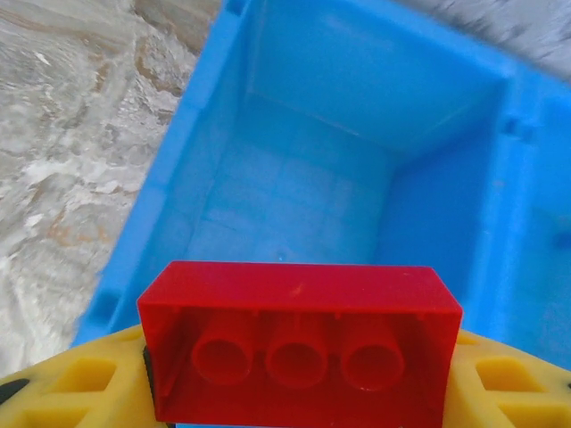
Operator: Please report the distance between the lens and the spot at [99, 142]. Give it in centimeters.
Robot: The camera is 23.8 cm from the spot at [99, 142].
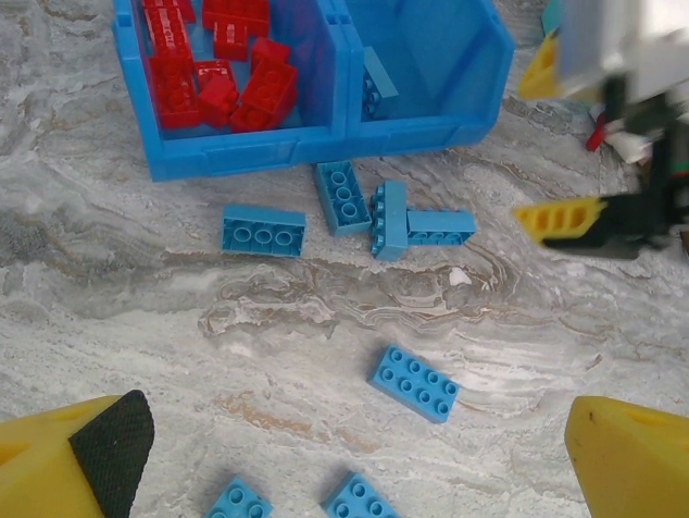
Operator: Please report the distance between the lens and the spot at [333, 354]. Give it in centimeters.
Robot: The camera is 33.5 cm from the spot at [333, 354].
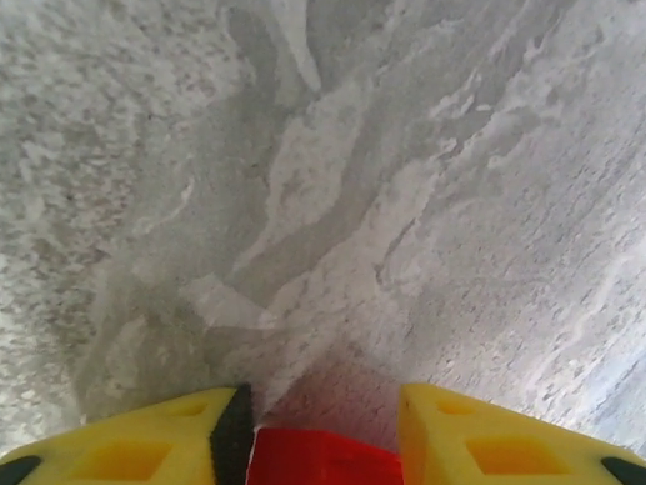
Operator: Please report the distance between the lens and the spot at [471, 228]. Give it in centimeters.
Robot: The camera is 8.9 cm from the spot at [471, 228].
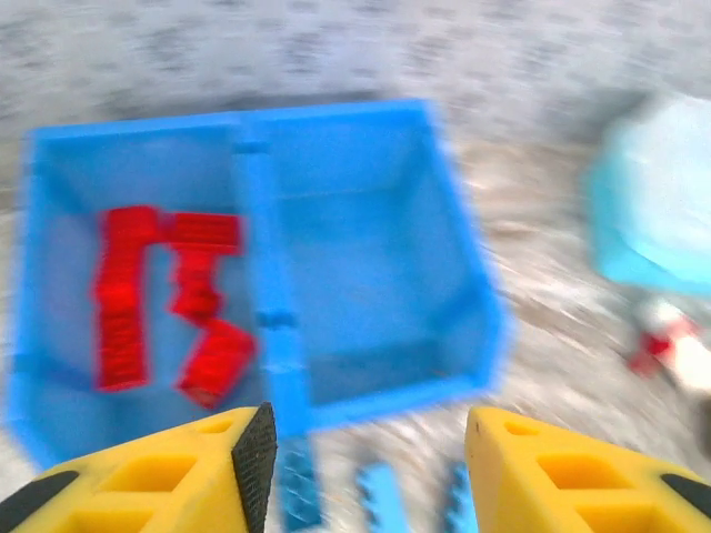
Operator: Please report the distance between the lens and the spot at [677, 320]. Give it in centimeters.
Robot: The camera is 40.0 cm from the spot at [677, 320].
